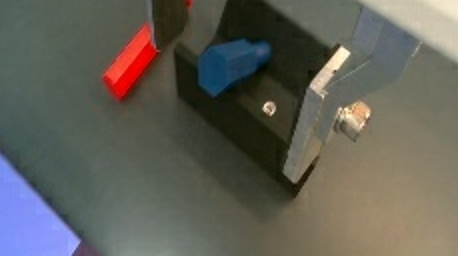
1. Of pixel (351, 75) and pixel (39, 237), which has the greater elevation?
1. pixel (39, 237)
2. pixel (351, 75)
2. pixel (351, 75)
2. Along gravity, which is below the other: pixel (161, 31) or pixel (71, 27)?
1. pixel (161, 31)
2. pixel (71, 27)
2. pixel (71, 27)
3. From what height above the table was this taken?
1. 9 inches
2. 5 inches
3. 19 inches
1. 9 inches
